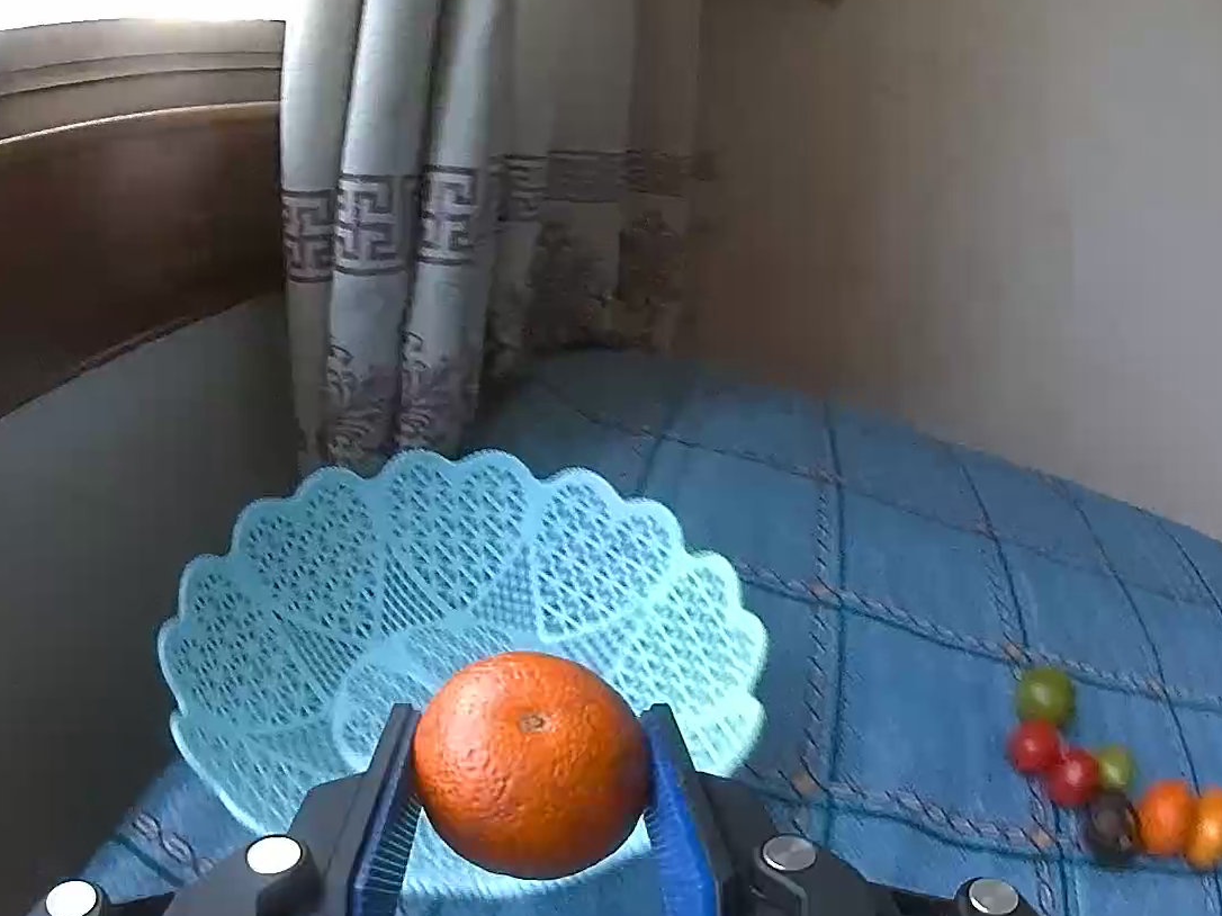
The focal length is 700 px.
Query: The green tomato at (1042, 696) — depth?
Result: 26.9 centimeters
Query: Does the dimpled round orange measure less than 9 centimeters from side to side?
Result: yes
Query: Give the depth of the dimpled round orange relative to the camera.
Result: 9.8 centimeters
